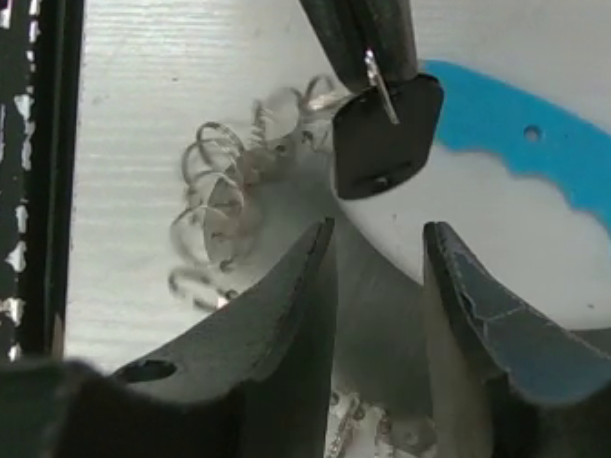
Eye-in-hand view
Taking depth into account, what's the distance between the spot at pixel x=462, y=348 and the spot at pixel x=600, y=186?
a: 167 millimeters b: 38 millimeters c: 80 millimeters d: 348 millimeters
a
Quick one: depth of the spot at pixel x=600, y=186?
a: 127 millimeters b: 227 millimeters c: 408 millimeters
b
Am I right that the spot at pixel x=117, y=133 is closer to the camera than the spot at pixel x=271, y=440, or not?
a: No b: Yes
a
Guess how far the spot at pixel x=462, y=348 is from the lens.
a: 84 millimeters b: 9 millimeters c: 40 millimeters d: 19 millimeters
a
